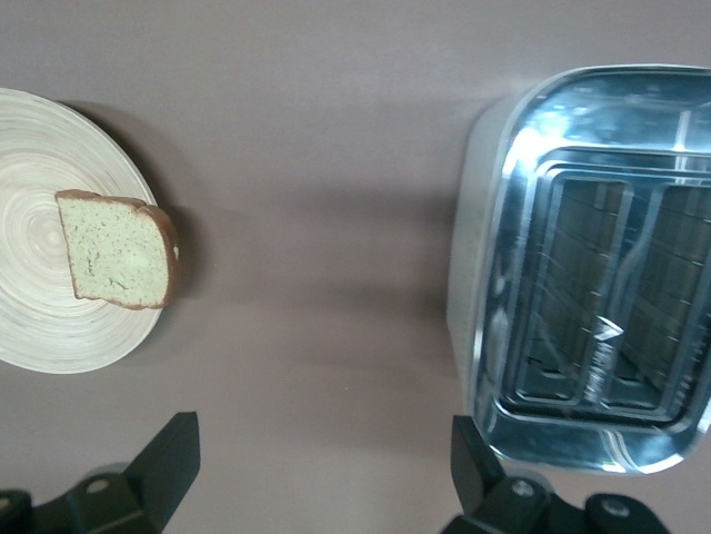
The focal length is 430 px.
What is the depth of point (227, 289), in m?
0.477
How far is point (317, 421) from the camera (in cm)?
51.1
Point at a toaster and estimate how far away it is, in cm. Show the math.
Position in the image: (589, 268)
Opposite edges: (578, 69), (578, 468)
Span in the image = 468 − 69 = 399 px
Real span ≈ 24.5 cm
Distance = focal length × real span ÷ span in the image = 430 × 24.5 ÷ 399 = 26.4 cm
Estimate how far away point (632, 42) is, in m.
0.366
